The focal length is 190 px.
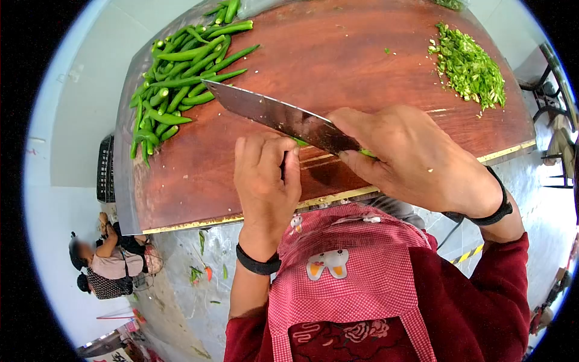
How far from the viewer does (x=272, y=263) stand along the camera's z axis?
0.231 metres

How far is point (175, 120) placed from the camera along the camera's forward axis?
23.8 cm

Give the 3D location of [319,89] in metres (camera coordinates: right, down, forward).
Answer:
(0.018, -0.134, 0.237)

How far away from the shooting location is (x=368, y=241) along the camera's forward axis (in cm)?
28.9

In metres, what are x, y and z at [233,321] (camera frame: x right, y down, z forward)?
(-0.121, 0.225, 0.228)

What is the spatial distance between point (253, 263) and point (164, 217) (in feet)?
0.750

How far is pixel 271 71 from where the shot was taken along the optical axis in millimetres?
246

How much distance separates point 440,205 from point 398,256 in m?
0.151

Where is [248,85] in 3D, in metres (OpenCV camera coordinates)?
(-0.092, -0.156, 0.254)

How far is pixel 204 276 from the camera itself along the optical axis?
1.097 metres

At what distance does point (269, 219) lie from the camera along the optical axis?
19.9cm

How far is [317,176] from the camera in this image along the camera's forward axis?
23.6 centimetres

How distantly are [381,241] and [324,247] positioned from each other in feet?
0.327

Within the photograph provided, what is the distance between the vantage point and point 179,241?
110.6 cm

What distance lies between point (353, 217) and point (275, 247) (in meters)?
0.172

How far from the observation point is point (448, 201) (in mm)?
95

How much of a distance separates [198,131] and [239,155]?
0.462 ft

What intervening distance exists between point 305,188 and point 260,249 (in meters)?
0.096
